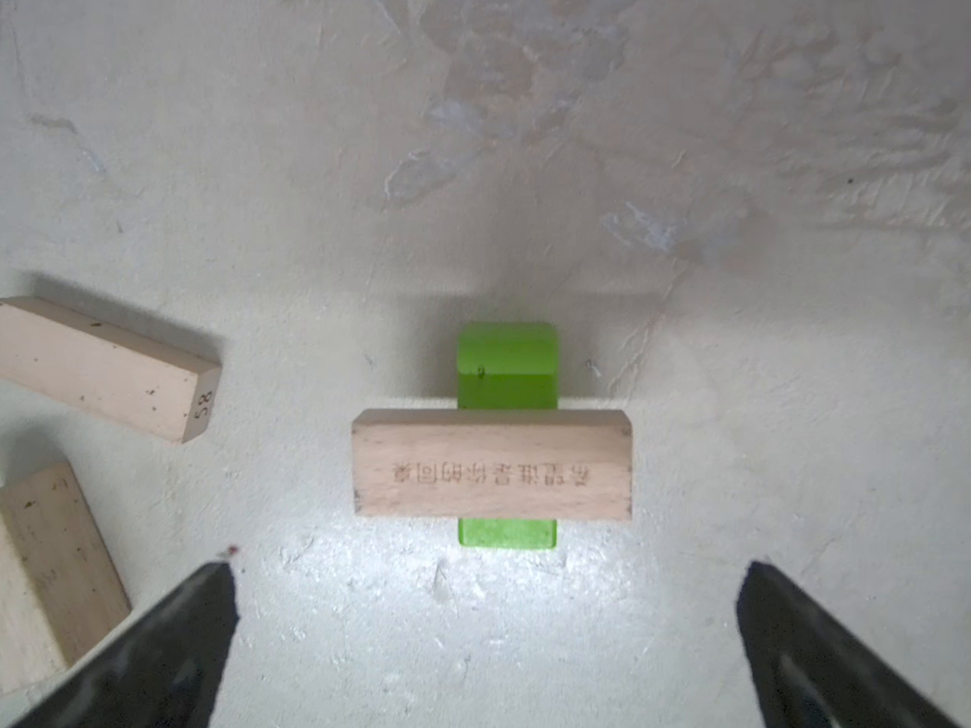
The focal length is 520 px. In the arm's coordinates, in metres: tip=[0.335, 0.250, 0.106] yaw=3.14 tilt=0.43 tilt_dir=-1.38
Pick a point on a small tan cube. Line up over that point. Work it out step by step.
Small tan cube: pixel (28, 574)
Spot straight below the gripper: (498, 499)
Gap right in the image: about -0.154 m
Gap up in the image: about -0.034 m
Image right, in the arm's axes = (cos(yaw), sin(yaw)) = (cos(3.14), sin(3.14)) = (-1.000, 0.002)
Image up, in the arm's axes = (-sin(yaw), cos(yaw)) = (-0.002, -1.000)
Move = gap right * image right + gap up * image up = -0.154 * (-1.000, 0.002) + (-0.034) * (-0.002, -1.000) = (0.154, 0.034) m
New position = tip + move = (0.335, 0.250) + (0.154, 0.034) = (0.489, 0.284) m
Length of the move = sqrt(0.154^2 + 0.034^2) = 0.158 m
Lined up to begin with (within 0.02 m)? 0.158 >= 0.02, so no
